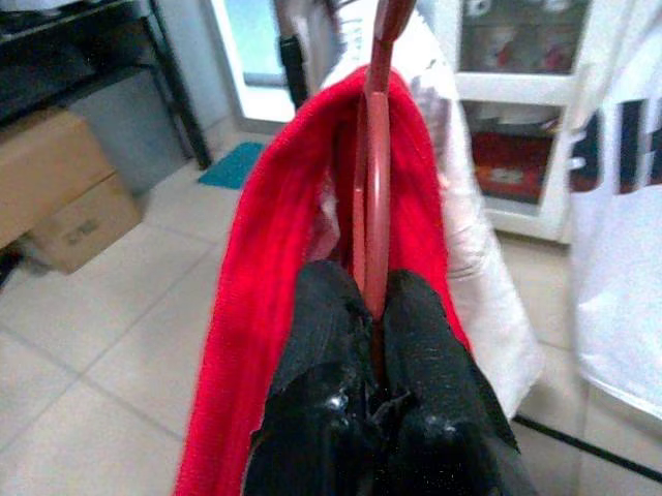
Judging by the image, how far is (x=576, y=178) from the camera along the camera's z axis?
45.3cm

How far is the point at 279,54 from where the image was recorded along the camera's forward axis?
0.452m

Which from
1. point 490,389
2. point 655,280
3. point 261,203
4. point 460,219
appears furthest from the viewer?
point 655,280

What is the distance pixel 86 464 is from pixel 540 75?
126.4cm

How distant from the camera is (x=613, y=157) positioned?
417 millimetres

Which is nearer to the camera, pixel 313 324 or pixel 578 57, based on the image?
pixel 313 324

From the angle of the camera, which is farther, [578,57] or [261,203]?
[578,57]

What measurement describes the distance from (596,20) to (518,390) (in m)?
0.705

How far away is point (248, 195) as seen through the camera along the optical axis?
0.128 metres

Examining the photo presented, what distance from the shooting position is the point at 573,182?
458 mm

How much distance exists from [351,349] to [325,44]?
0.473 m

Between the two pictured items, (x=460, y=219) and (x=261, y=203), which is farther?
(x=460, y=219)

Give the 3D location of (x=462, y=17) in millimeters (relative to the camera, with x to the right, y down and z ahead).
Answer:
(288, -503, 905)

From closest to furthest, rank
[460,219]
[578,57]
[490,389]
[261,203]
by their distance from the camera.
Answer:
[490,389] < [261,203] < [460,219] < [578,57]

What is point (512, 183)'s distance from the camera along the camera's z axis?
109.8 centimetres

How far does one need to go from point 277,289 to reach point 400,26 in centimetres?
8.3

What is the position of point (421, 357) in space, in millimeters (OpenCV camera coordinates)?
(14, 18, 65)

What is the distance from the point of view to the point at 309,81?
0.479 metres

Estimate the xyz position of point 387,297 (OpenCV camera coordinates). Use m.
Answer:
(0.011, 0.011, 0.085)

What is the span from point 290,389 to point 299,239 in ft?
0.270

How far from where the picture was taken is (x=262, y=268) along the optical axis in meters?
0.133

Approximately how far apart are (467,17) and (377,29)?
38.37 inches

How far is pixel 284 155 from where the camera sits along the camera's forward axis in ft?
0.412
